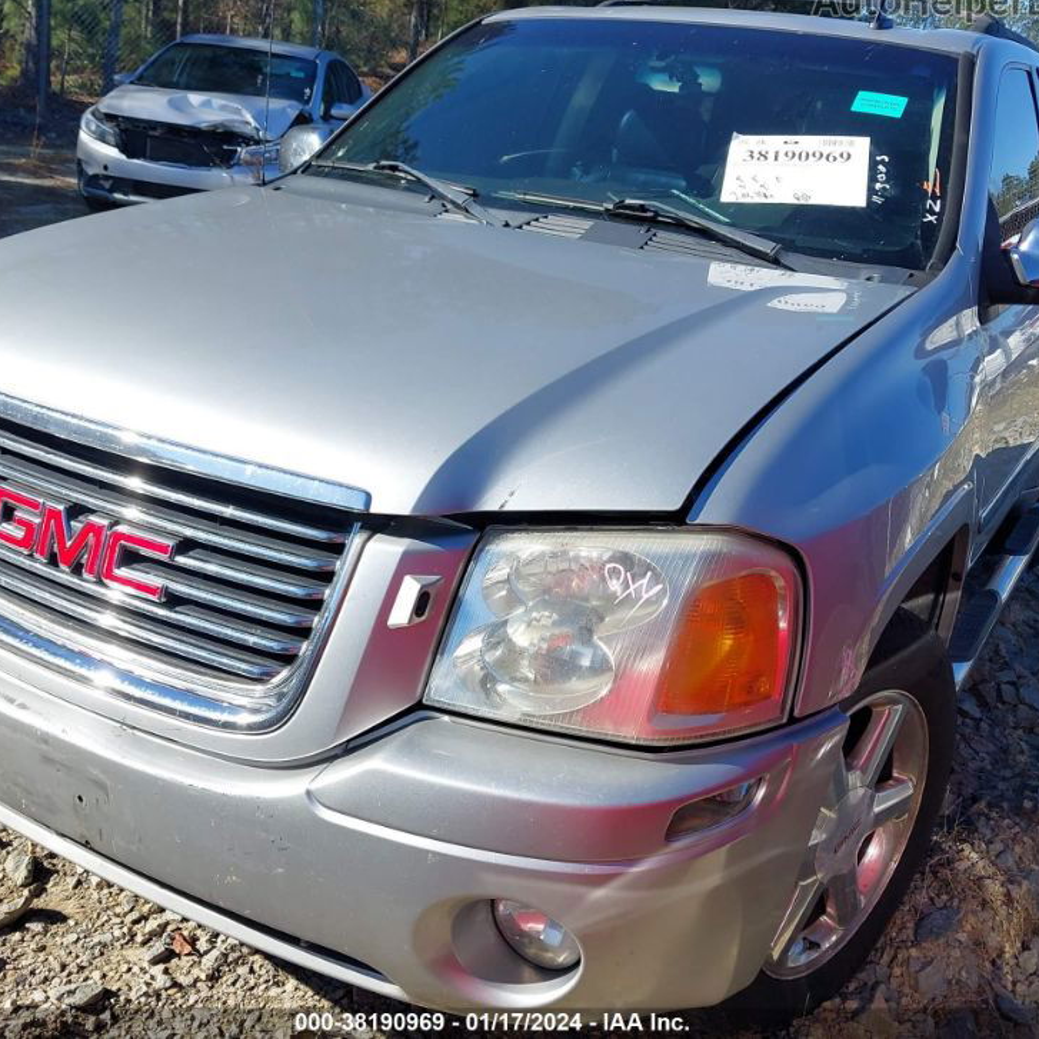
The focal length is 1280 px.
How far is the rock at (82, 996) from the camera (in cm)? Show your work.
Endpoints: (62, 1003), (109, 990)
Real size ≈ 8.7 cm
Size in pixels = √((109 − 62)² + (1003 − 990)²) = 49 px
Distance = focal length × real size ÷ size in pixels = 1280 × 8.7 ÷ 49 = 227.3 cm
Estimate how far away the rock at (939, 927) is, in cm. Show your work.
Endpoints: (913, 934), (960, 913)
Real size ≈ 10.9 cm
Size in pixels = √((960 − 913)² + (934 − 913)²) = 51 px
Distance = focal length × real size ÷ size in pixels = 1280 × 10.9 ÷ 51 = 273.6 cm
